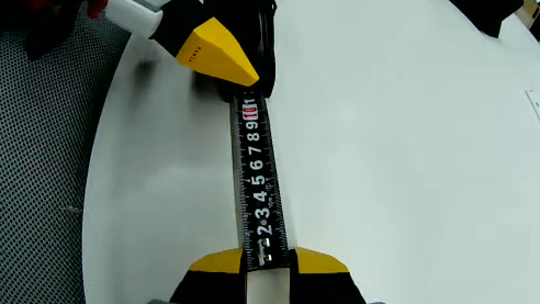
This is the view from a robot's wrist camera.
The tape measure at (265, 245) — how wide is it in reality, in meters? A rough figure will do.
0.02 meters
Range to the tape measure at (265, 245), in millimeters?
106 millimeters
